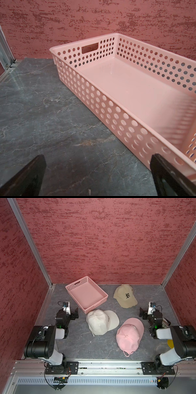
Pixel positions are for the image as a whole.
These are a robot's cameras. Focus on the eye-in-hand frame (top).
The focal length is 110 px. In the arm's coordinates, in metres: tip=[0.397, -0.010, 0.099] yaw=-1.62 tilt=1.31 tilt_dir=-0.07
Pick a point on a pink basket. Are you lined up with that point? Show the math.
Pink basket: at (152, 94)
Going straight down, the gripper lands at: (94, 186)
Error right in the image ≈ 0.149 m
Error up in the image ≈ 0.183 m
Image right, in the arm's axes = (cos(yaw), sin(yaw)) = (cos(-1.62), sin(-1.62)) = (-0.049, -0.999)
Image up, in the arm's axes = (-sin(yaw), cos(yaw)) = (0.999, -0.049)
Move = error right · image right + error up · image up = 0.149 · (-0.049, -0.999) + 0.183 · (0.999, -0.049) = (0.176, -0.158) m
New position = tip + move = (0.397, -0.010) + (0.176, -0.158) = (0.573, -0.168) m
Distance to move = √(0.176² + (-0.158)²) = 0.237 m
Lined up (within 0.02 m)? 0.237 ≥ 0.02, so no
